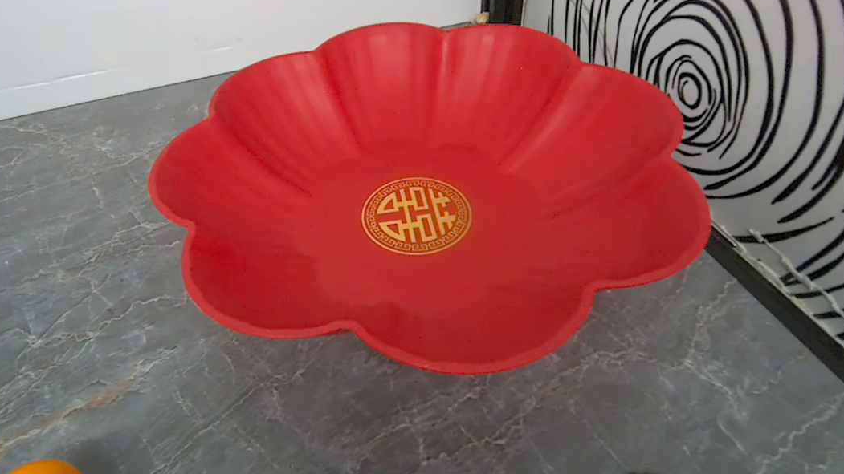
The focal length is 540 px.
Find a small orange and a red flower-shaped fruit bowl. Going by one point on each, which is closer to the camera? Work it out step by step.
Small orange: at (39, 471), depth ≈ 18.3 cm
Red flower-shaped fruit bowl: at (413, 187), depth ≈ 31.8 cm
Depths: 18.3 < 31.8
Answer: small orange
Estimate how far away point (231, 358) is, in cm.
24.2
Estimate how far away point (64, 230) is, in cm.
31.9
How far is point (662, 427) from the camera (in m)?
0.20
